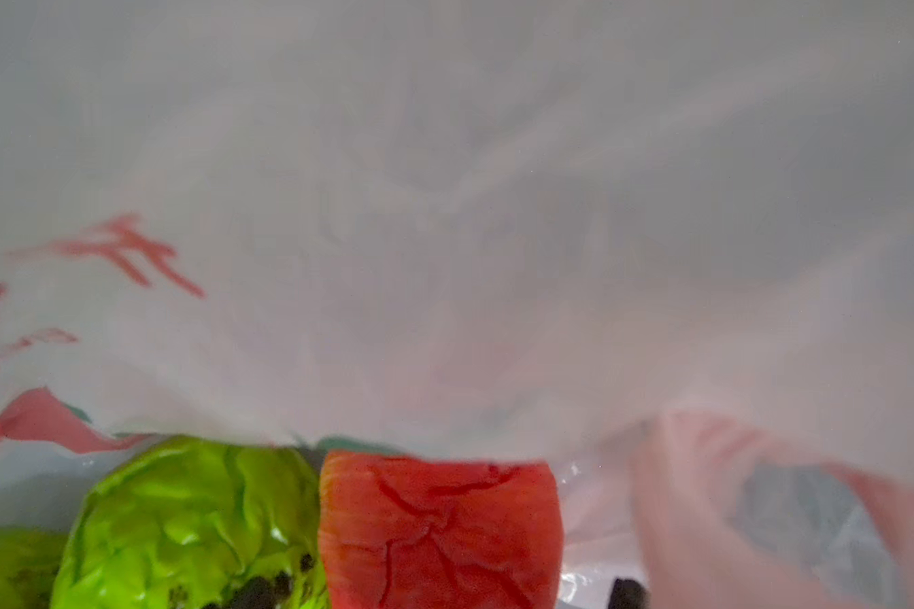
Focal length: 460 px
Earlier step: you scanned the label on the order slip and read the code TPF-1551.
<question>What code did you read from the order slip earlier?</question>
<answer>TPF-1551</answer>
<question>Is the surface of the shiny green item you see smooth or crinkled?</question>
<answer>It is crinkled and bumpy.</answer>
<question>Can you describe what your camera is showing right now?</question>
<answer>A whitish plastic bag with red markings fills most of the view, with a shiny, crinkled green item and a wrinkled red item along the bottom.</answer>
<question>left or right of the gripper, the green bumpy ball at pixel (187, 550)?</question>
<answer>left</answer>
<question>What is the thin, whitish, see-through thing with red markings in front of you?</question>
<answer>A plastic bag</answer>
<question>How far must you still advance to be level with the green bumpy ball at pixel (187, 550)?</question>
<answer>about 1.5cm</answer>
